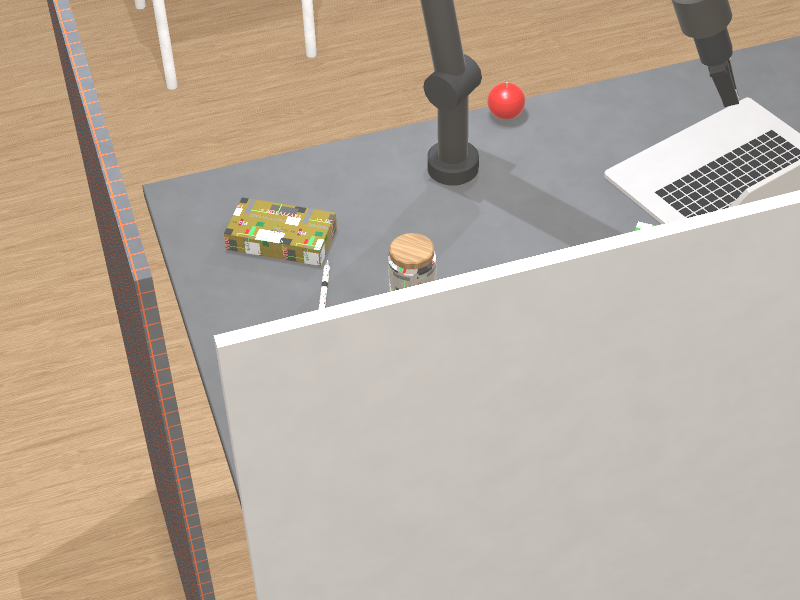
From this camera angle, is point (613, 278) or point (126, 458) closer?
point (613, 278)

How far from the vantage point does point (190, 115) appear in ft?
13.322

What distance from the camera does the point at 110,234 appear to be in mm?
2136

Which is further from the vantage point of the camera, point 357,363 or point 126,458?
point 126,458

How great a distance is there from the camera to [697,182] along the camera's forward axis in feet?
8.549

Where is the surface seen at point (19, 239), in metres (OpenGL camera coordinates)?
(-0.900, 0.143, -3.756)

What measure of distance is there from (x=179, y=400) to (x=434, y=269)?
117.4cm

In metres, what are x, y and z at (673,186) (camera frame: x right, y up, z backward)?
(0.448, 0.186, -2.601)

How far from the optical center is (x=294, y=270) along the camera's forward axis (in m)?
2.507

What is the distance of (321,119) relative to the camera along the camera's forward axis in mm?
4035

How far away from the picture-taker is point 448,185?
263.7cm

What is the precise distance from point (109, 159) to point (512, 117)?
1.017m

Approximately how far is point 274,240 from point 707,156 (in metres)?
0.741

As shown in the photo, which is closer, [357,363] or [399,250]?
[357,363]

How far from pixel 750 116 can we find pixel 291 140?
1.535 m

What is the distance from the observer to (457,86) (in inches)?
98.08

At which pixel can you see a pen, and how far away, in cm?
[324,286], 246.7 cm

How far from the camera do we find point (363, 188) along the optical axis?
103.82 inches
